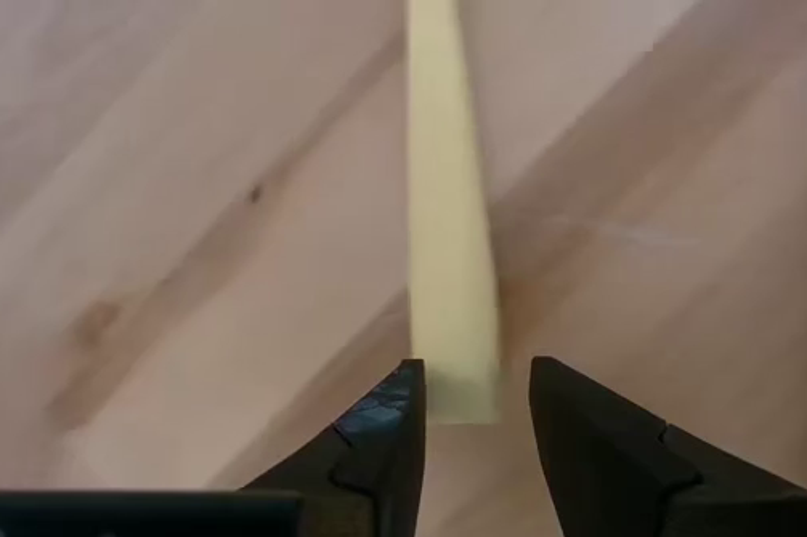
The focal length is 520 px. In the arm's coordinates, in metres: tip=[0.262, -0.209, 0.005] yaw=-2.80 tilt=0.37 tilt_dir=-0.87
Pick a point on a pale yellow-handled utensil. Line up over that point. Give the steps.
Pale yellow-handled utensil: pixel (456, 326)
Going straight down, the gripper lands at: (476, 375)
Gap right in the picture ~ -0.005 m
Gap up in the picture ~ 0.011 m
Picture right, in the arm's axes = (cos(yaw), sin(yaw)) = (cos(-2.80), sin(-2.80)) = (-0.942, -0.335)
Picture up, in the arm's axes = (-sin(yaw), cos(yaw)) = (0.335, -0.942)
Move = gap right * picture right + gap up * picture up = -0.005 * (-0.942, -0.335) + 0.011 * (0.335, -0.942) = (0.008, -0.009) m
Goal = tip + move = (0.262, -0.209) + (0.008, -0.009) = (0.270, -0.218) m
Distance to move = sqrt(0.008**2 + (-0.009)**2) = 0.012 m
Lined up to begin with (within 0.02 m)? 0.012 < 0.02, so yes
